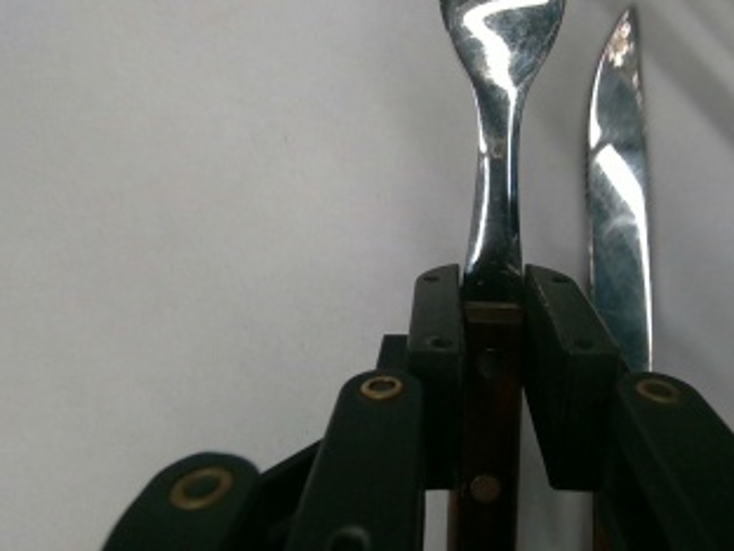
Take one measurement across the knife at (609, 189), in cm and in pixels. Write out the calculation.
Real size: about 1.4 cm
Edges: (586, 190), (647, 189)
Size in pixels = sqrt((647 - 586)^2 + (190 - 189)^2) = 61 px
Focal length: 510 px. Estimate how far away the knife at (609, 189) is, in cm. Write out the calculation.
Distance = focal length * real size / size in pixels = 510 * 1.4 / 61 = 11.7 cm
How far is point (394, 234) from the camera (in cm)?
12.7
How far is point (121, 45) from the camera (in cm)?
13.4
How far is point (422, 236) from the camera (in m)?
0.13
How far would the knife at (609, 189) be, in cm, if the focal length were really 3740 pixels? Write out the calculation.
Distance = focal length * real size / size in pixels = 3740 * 1.4 / 61 = 85.8 cm
